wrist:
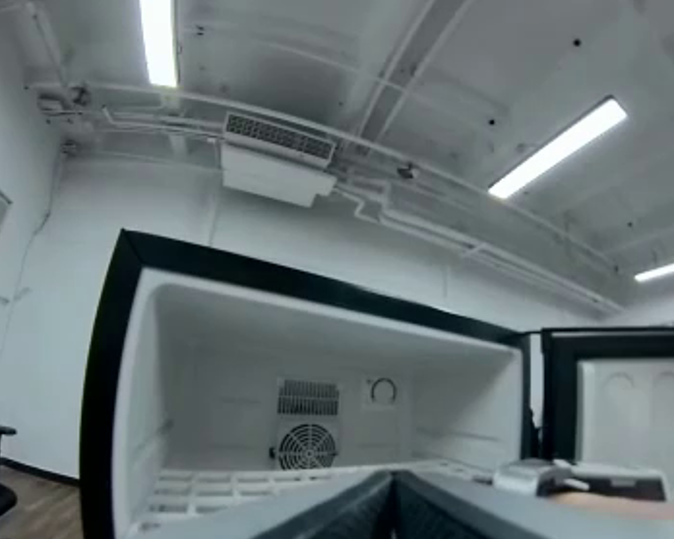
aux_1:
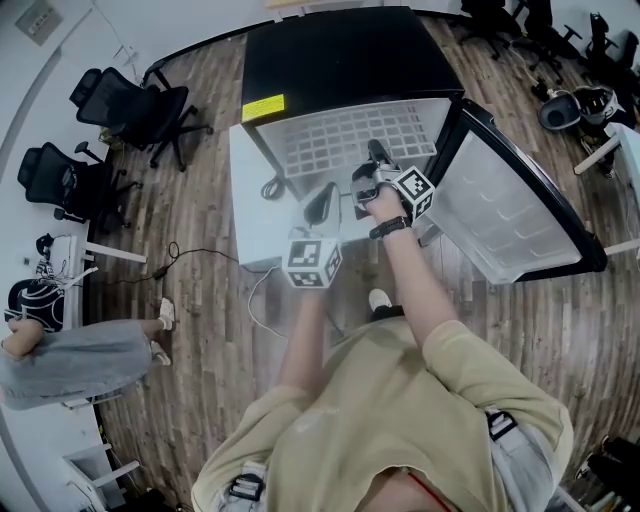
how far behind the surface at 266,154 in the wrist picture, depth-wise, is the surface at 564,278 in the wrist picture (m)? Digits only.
1.01
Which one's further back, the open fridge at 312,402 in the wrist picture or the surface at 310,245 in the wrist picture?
surface at 310,245 in the wrist picture
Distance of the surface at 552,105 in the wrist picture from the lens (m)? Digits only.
2.05
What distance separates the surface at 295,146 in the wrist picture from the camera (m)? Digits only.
2.40
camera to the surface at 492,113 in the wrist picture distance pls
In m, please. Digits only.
2.34
